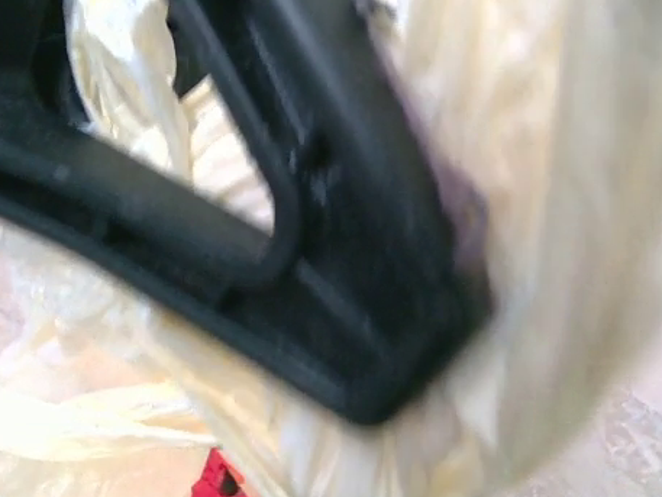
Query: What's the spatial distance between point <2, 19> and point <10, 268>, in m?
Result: 0.376 metres
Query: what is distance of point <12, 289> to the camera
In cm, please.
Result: 38.8 centimetres
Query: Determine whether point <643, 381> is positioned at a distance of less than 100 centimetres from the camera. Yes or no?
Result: yes
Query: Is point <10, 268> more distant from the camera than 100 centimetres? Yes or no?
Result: no
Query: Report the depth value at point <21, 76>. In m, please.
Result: 0.068 metres
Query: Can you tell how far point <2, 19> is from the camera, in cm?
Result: 6.4 centimetres
